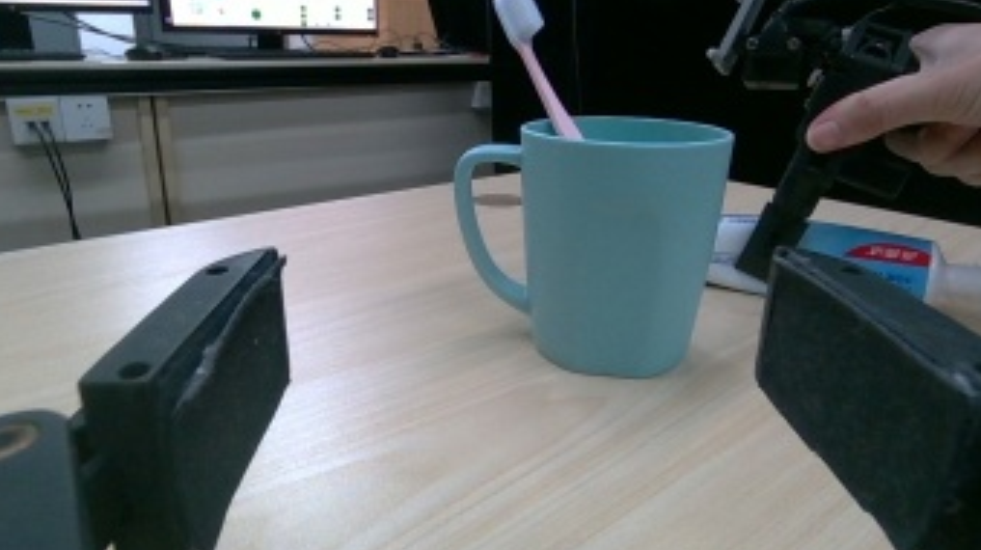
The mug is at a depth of 24.2 cm.
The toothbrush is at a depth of 29.4 cm.
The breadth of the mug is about 10.8 cm.
